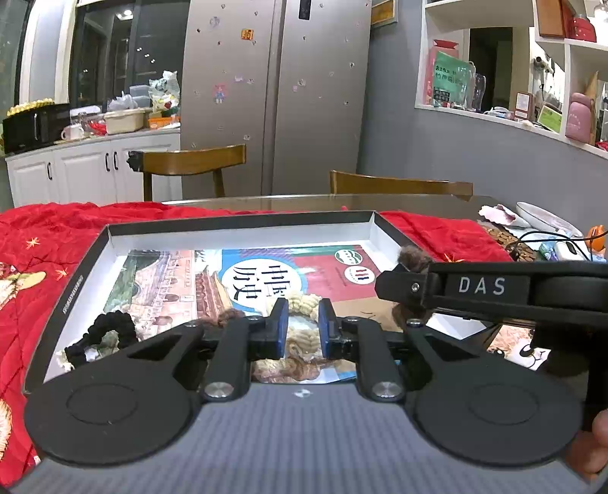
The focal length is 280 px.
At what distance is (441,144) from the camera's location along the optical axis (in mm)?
1039

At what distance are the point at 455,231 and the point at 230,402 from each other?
433 mm

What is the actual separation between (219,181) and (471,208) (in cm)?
89.0

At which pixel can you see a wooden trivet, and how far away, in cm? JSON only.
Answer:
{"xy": [505, 236], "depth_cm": 46.9}

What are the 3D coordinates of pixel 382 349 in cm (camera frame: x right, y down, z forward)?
(2.4, 3.3, 7.9)

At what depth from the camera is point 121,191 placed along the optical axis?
4.872ft

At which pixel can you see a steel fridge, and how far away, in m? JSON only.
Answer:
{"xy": [274, 95], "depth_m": 1.237}

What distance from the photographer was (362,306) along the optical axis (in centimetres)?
24.0

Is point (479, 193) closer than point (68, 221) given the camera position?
No

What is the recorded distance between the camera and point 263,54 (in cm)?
112.2

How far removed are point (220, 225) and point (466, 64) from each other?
120.9 cm

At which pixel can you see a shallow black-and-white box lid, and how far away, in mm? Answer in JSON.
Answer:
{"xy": [91, 262], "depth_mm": 215}

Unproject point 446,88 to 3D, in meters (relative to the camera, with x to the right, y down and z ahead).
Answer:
(0.596, -0.627, 0.965)

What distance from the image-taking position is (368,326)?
97 millimetres

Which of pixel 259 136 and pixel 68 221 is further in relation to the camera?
pixel 259 136

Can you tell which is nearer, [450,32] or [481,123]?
[481,123]

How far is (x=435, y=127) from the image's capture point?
1051mm

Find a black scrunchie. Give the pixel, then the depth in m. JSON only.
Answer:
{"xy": [108, 326], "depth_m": 0.156}

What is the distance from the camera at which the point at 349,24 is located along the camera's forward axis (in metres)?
1.157

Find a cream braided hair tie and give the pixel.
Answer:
(300, 304)

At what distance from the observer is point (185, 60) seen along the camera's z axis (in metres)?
1.019

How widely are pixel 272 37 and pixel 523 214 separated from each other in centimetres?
125.1
